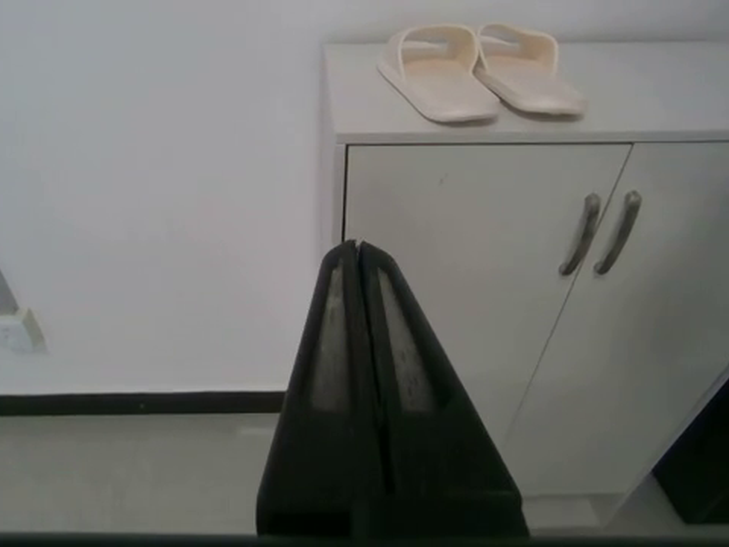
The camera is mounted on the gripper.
Distance, pixel <8, 333> to the handles at <582, 236>?
Roughly 80.0 cm.
Say how far pixel <8, 166> is from pixel <479, 155>.
Roughly 57.8 cm.
Where along the depth axis is the handles at <582, 236>, counting from the camera?
Roughly 44.3 cm.
how far apart pixel <184, 213> and pixel <378, 143>
Roughly 38.8 cm.
please estimate depth for pixel <8, 333>
Roughly 71.4 cm.
How much distance separates the camera from pixel <184, 213>?
Roughly 65.9 cm.
